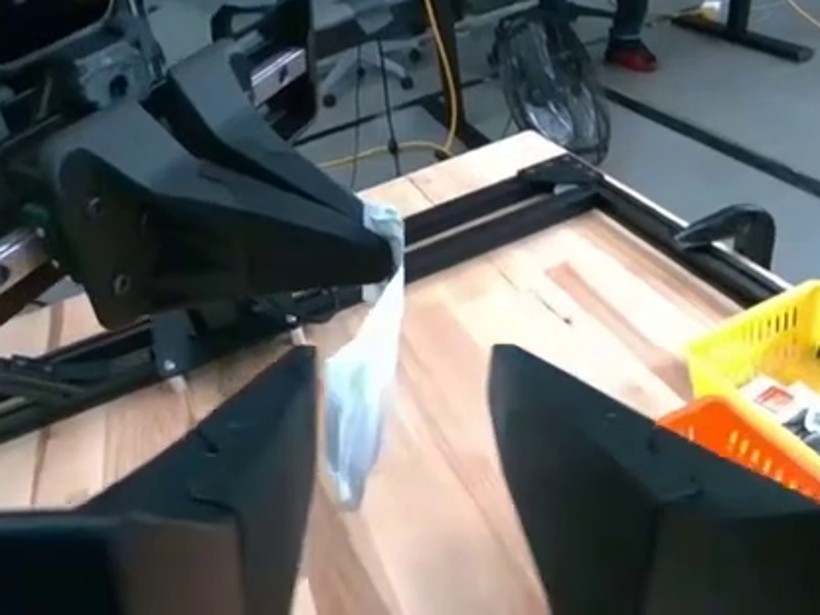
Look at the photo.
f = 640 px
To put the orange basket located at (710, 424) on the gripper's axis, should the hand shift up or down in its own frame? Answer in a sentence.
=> In gripper coordinates, the vertical direction toward the orange basket located at (710, 424) is down.
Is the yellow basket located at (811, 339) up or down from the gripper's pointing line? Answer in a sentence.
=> In the gripper's own frame, the vertical direction toward the yellow basket located at (811, 339) is down.
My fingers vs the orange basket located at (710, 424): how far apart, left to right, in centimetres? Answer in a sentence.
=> The lateral offset of the orange basket located at (710, 424) from the gripper fingertips is 19.0 centimetres right.
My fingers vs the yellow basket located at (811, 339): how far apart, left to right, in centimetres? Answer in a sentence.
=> The lateral offset of the yellow basket located at (811, 339) from the gripper fingertips is 29.2 centimetres right.
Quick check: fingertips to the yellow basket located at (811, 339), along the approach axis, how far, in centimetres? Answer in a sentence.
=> The axial distance from the jaws to the yellow basket located at (811, 339) is 27.7 centimetres.
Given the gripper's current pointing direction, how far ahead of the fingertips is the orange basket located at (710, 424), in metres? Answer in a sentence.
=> Moving straight along its axis, the tool tip reaches the level of the orange basket located at (710, 424) after 0.204 metres.
